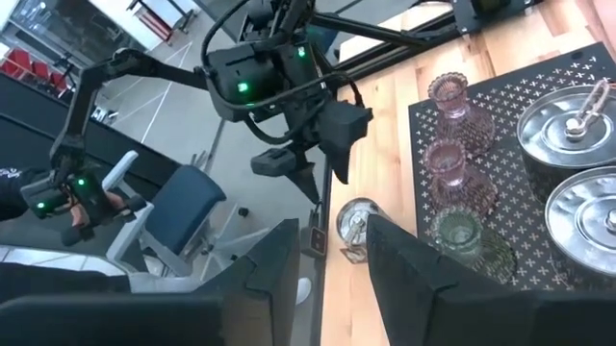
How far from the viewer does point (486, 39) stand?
60.8 cm

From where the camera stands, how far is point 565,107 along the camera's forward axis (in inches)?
9.88

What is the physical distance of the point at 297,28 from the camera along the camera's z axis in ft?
1.128

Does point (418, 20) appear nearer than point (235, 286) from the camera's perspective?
No

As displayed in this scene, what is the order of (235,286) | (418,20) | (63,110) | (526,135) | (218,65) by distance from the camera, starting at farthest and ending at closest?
(63,110) → (418,20) → (218,65) → (526,135) → (235,286)

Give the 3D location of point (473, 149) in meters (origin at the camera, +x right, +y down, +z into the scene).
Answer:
(0.199, -0.031, 0.367)

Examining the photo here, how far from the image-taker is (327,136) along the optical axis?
0.373 metres

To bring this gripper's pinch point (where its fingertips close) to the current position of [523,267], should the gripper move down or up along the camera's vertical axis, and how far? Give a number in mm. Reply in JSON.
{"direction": "down", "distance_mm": 67}

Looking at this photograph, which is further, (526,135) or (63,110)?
(63,110)

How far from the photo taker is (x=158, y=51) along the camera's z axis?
5190 mm

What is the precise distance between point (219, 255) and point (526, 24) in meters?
1.709

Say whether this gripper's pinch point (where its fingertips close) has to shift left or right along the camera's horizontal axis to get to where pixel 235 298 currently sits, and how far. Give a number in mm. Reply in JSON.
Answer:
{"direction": "left", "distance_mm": 19}

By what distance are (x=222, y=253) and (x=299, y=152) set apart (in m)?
1.602

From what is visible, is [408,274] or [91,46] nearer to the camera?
[408,274]

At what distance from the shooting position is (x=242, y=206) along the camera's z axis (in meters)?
2.162

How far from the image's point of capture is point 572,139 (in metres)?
0.238

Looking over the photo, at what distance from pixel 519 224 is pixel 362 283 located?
0.272m

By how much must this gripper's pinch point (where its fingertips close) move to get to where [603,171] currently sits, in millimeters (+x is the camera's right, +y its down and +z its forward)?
(195, -21, 103)

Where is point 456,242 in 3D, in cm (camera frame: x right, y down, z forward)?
(12.3, 5.5, 25.0)

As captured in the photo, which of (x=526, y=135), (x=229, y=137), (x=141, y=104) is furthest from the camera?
(x=141, y=104)

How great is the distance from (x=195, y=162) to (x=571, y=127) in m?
2.896

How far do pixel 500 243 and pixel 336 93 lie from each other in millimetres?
591

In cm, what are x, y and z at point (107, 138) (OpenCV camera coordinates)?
(-136.0, -25.1, 212.7)

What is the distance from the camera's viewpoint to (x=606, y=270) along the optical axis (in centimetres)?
19.1

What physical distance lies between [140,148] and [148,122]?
2295 mm

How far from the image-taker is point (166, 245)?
1410 millimetres

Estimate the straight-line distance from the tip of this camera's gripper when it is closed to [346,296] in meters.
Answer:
0.453
